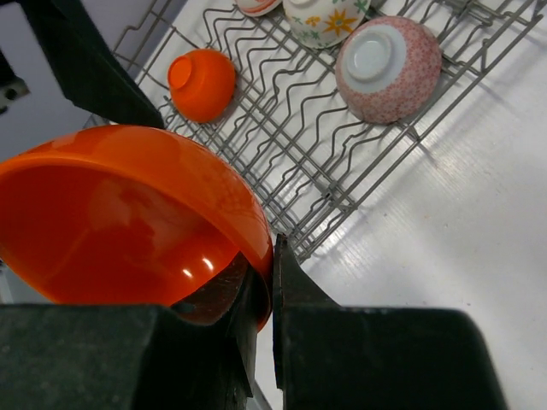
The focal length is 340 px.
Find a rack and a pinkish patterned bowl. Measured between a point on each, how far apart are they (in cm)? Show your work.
Rack: pixel (312, 161), depth ≈ 43.1 cm
Pinkish patterned bowl: pixel (388, 64), depth ≈ 32.8 cm
Offset across the image ≈ 10.6 cm
Depth offset = 43.1 − 32.8 = 10.3 cm
Straight-line distance = √(offset across the image² + depth offset²) = √(10.6² + 10.3²) = 14.8 cm
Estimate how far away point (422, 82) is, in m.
0.337
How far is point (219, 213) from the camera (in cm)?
10.3
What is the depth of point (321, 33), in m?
0.403
